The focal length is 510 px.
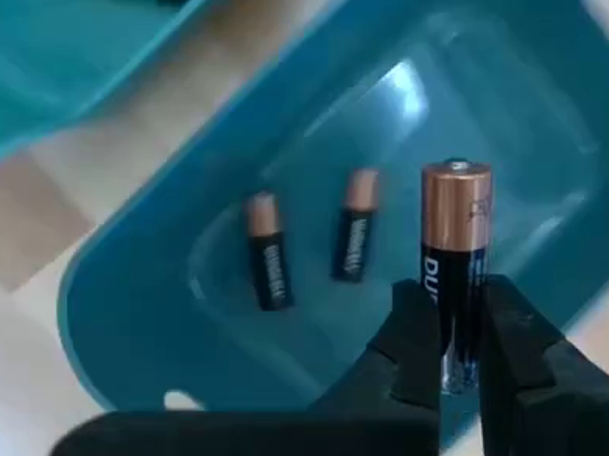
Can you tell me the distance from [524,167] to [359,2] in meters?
0.120

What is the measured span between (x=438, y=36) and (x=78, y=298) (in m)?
0.166

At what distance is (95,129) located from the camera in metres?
0.222

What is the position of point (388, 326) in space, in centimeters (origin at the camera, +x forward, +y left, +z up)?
(8.3, -1.4, -1.6)

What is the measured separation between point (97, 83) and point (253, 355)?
0.424 ft

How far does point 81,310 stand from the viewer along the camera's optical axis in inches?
6.20

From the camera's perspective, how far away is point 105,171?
0.735 feet

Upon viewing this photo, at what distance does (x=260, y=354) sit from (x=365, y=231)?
2.85 inches

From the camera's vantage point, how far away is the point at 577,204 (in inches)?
8.66

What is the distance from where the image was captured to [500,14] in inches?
7.55

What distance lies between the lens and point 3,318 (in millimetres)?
232

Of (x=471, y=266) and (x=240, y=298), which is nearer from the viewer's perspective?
(x=471, y=266)

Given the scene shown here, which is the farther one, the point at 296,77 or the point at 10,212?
the point at 10,212

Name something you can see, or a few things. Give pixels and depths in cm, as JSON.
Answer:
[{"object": "dark battery", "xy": [452, 274], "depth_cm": 9.4}]

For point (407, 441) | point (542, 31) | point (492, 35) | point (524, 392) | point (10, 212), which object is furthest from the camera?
point (10, 212)

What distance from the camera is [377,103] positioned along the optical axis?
214mm

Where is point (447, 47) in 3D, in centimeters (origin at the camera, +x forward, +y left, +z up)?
(21.1, -6.2, 7.8)

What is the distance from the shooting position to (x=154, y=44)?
165mm
